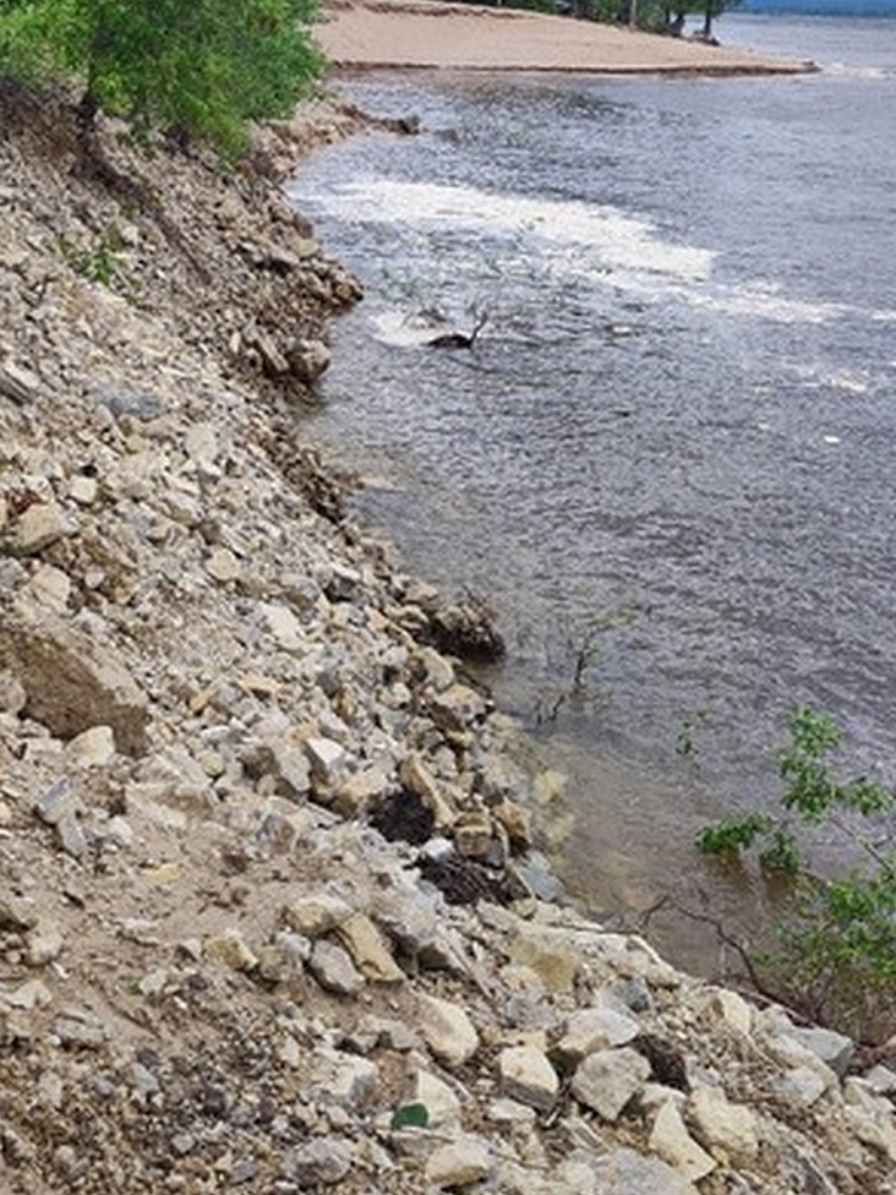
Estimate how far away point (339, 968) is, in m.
5.27
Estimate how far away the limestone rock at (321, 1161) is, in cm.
435.2
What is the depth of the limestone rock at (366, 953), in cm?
543.8
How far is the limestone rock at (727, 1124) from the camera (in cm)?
518.8
